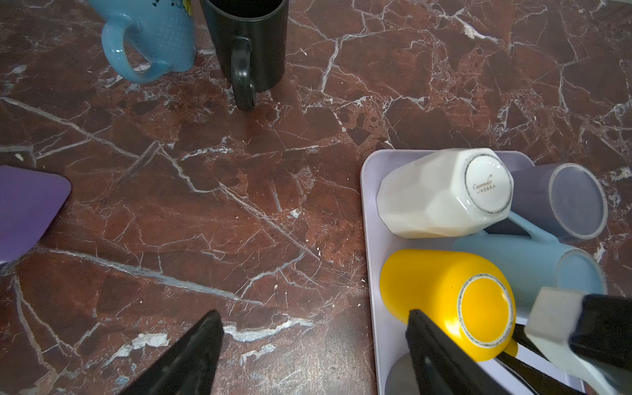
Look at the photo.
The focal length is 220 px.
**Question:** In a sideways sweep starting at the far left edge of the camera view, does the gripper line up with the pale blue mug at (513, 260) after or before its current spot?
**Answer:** After.

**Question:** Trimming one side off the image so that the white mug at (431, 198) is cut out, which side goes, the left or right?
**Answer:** Right.

